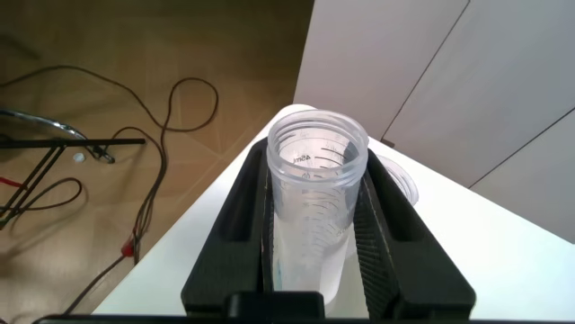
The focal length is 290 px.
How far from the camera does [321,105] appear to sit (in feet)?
3.778

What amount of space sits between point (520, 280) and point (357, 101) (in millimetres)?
930

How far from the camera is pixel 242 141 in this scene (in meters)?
1.240

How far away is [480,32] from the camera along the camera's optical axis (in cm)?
79.4

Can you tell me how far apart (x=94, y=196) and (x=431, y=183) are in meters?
1.083

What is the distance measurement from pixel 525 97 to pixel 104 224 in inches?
54.00

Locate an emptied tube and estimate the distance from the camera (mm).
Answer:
(314, 211), 99 mm

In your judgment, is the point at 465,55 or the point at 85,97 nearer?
the point at 465,55

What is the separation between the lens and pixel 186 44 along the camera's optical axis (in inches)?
61.79

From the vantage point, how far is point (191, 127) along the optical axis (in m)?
1.248

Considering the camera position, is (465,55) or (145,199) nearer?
(465,55)

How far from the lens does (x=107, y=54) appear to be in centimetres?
144.7

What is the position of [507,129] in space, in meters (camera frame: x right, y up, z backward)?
(0.736, 0.104, -0.939)

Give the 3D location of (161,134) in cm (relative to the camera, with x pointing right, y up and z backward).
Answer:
(-50.3, 10.9, -120.5)

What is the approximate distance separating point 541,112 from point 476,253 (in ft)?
2.943

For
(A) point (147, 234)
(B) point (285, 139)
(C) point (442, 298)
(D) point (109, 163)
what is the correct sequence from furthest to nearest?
(D) point (109, 163) > (A) point (147, 234) > (B) point (285, 139) > (C) point (442, 298)

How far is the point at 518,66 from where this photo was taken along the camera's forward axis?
2.643ft

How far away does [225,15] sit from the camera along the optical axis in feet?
5.826
